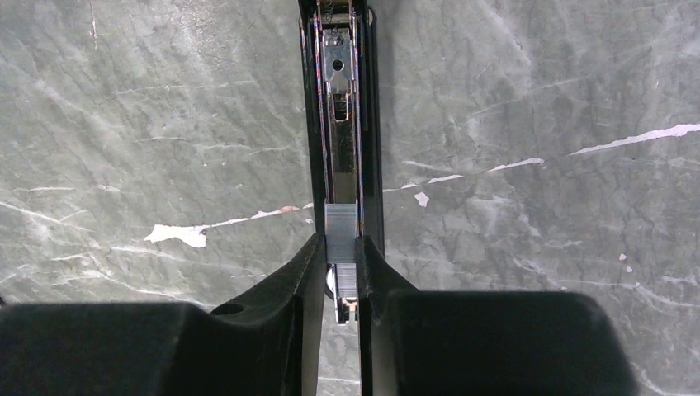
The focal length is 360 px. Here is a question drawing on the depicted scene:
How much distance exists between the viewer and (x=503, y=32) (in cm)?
15.4

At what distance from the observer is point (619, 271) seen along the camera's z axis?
0.674 ft

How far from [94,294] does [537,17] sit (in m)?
0.277

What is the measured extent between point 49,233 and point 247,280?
110 millimetres

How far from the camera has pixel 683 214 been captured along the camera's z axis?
19.0 centimetres

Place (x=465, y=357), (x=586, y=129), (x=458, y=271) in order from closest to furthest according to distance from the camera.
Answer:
(x=465, y=357), (x=586, y=129), (x=458, y=271)

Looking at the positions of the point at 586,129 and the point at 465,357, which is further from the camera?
the point at 586,129

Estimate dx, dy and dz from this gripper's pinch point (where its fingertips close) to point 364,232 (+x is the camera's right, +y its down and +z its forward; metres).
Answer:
(0.009, -0.003, 0.012)

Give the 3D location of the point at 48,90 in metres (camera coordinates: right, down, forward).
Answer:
(-0.143, -0.049, 0.164)

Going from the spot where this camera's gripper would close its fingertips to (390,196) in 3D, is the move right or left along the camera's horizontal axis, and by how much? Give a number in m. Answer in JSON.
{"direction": "right", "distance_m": 0.023}

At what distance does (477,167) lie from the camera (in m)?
0.179

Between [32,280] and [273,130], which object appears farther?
[32,280]

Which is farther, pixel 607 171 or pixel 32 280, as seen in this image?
pixel 32 280

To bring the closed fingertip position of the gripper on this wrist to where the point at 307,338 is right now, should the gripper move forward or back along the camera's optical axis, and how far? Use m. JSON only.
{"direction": "back", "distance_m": 0.064}

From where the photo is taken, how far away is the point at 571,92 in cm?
16.4

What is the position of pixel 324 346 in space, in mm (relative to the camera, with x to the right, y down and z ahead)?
(-20, 97, 229)

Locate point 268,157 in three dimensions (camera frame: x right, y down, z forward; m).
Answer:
(-0.044, -0.019, 0.178)

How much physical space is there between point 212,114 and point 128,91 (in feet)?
0.129

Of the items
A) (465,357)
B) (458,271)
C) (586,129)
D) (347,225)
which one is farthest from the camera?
(458,271)

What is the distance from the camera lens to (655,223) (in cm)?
19.2

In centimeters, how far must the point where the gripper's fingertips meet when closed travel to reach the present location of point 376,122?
5.5

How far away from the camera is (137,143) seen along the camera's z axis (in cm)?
17.4

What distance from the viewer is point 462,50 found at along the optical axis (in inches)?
6.20

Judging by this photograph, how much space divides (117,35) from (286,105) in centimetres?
7.8

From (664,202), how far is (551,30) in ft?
0.372

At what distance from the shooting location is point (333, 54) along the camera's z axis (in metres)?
0.131

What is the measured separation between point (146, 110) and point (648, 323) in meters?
0.311
